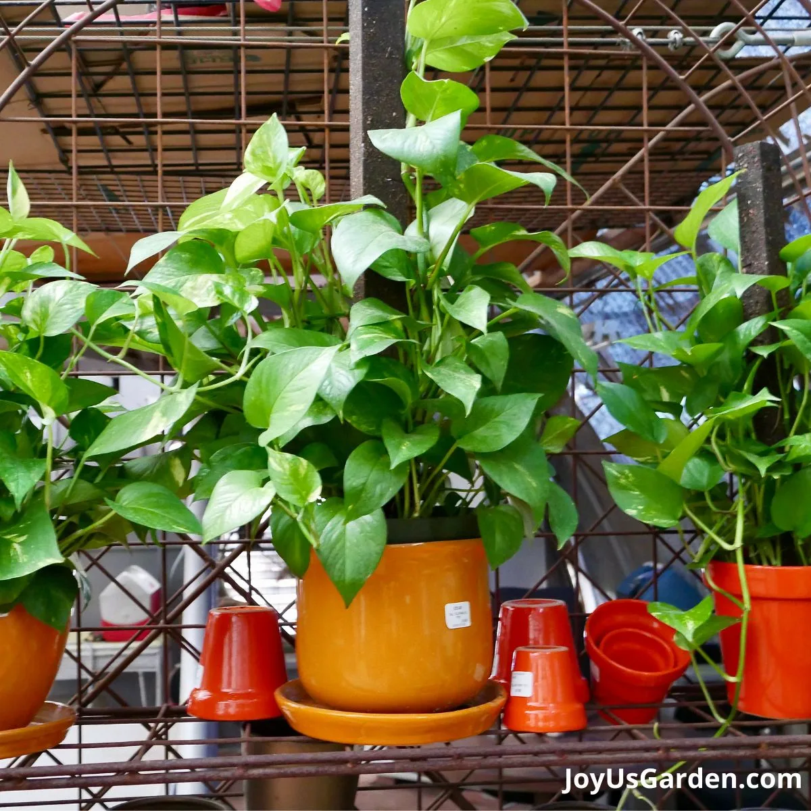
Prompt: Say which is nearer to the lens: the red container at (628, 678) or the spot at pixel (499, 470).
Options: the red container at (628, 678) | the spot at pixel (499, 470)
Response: the spot at pixel (499, 470)

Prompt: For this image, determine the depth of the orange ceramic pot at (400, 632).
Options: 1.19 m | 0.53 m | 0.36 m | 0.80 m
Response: 1.19 m

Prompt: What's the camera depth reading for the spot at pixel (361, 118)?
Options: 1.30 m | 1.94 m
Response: 1.30 m

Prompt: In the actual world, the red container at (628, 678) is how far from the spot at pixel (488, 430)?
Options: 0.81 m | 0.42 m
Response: 0.42 m

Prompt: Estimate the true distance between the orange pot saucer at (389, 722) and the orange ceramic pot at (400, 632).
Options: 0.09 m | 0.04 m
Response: 0.09 m

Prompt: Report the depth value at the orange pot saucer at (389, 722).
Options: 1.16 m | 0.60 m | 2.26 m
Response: 1.16 m

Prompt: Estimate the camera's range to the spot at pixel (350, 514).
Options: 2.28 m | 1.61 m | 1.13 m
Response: 1.13 m

